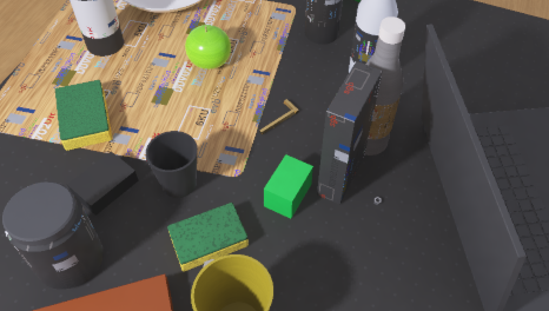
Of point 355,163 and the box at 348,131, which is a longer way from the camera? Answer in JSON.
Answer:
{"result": "point 355,163"}
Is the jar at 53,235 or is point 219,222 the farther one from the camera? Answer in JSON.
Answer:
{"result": "point 219,222"}
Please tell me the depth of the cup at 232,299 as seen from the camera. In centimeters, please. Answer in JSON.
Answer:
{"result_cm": 71.0}
